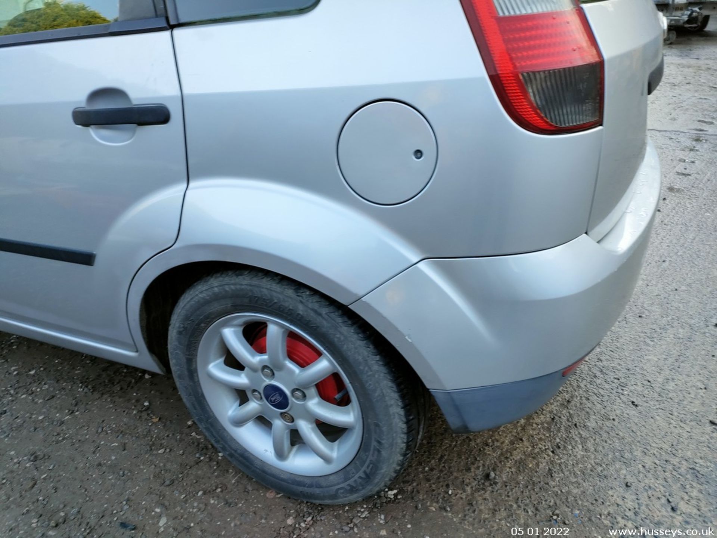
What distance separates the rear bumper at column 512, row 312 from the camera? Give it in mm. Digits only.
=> 1417
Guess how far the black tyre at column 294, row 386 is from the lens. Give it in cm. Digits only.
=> 164.4
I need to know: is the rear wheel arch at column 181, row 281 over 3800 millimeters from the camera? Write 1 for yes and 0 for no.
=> 0
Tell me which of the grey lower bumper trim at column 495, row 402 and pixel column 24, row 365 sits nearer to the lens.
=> grey lower bumper trim at column 495, row 402
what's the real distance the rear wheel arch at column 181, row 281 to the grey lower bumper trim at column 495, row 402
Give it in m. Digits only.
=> 0.696
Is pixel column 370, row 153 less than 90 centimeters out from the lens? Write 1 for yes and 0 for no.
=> 0
